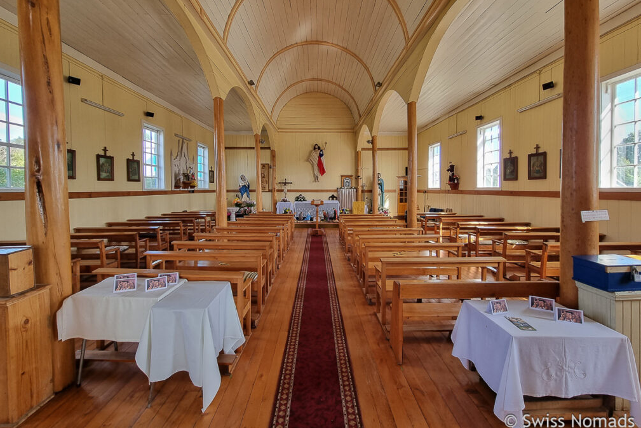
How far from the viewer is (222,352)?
8.86 ft

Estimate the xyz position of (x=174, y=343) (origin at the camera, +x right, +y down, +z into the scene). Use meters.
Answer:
(-0.96, 0.84, 2.11)

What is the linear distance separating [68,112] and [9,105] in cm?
113

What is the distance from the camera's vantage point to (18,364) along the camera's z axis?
1.99 metres

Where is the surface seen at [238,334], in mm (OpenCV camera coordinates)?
(-654, 962, 2569)

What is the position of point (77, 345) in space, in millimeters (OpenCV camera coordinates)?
(-2235, 1208, 2960)

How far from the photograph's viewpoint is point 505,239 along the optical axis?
497cm

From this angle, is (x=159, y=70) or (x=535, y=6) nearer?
(x=535, y=6)

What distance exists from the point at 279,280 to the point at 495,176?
6758 mm

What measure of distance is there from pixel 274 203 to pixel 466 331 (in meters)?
12.4

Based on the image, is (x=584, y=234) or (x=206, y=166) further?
(x=206, y=166)

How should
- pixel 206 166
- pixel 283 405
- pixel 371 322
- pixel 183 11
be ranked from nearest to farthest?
pixel 283 405
pixel 371 322
pixel 183 11
pixel 206 166

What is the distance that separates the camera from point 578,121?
226 centimetres

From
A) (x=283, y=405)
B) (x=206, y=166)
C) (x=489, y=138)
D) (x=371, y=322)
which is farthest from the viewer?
(x=206, y=166)

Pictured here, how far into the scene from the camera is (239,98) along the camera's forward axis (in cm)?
1009

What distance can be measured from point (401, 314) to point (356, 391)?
2.28 ft

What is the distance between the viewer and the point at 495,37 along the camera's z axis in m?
5.96

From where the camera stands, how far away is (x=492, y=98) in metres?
8.56

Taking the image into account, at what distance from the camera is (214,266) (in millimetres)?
3879

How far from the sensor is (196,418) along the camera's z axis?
201 centimetres

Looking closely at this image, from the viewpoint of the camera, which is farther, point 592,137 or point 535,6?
point 535,6

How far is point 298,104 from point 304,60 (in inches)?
145

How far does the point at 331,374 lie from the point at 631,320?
1.97 metres
